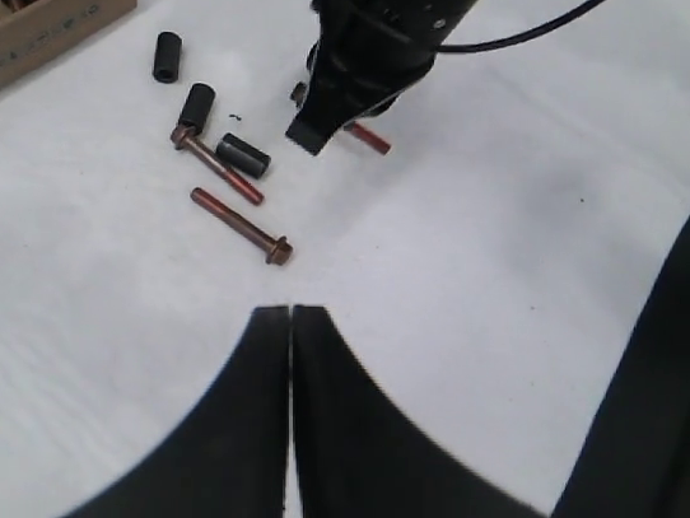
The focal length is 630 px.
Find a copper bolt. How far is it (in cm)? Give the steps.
Pixel: (278, 251)
Endpoints: (204, 189), (287, 260)
Size in the image = √((287 - 204)² + (260 - 189)²) = 109 px
Actual size ≈ 7.0 cm
Depth = focal length · actual size / size in the image = 630 · 7.0 / 109 = 40.5 cm
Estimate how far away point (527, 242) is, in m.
0.427
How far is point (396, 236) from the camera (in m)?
0.412
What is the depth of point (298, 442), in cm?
10.2
